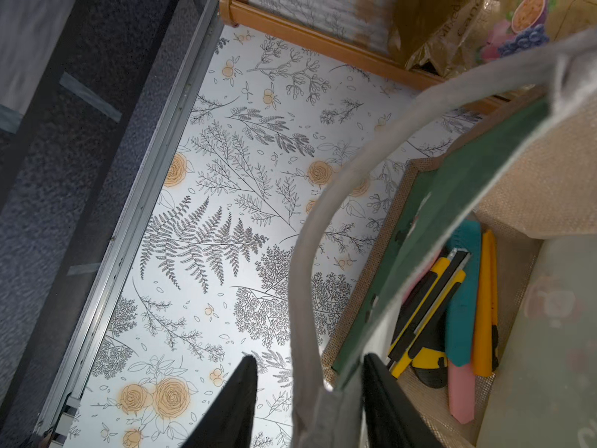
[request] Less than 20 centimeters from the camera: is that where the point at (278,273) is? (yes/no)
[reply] No
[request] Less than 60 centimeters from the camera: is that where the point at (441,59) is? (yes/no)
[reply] Yes
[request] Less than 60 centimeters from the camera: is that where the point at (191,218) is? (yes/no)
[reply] Yes
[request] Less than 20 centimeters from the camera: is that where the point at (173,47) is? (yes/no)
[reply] No
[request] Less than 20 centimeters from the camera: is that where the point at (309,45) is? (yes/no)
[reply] No
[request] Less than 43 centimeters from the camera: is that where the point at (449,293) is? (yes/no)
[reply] Yes
